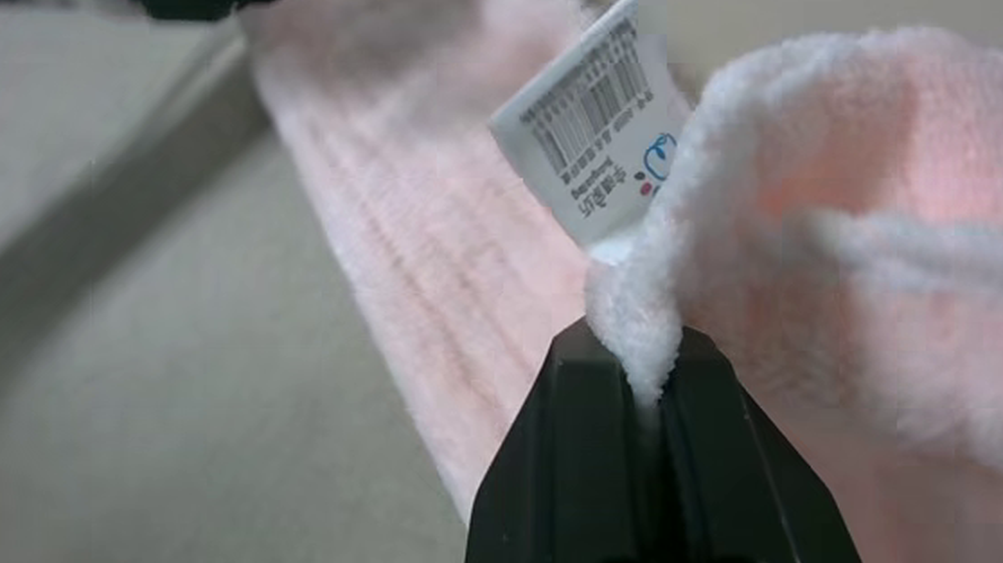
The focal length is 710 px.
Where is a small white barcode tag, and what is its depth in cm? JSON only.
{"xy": [597, 123], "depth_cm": 11.3}
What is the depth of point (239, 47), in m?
0.306
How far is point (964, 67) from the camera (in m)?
0.105
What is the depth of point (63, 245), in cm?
28.3
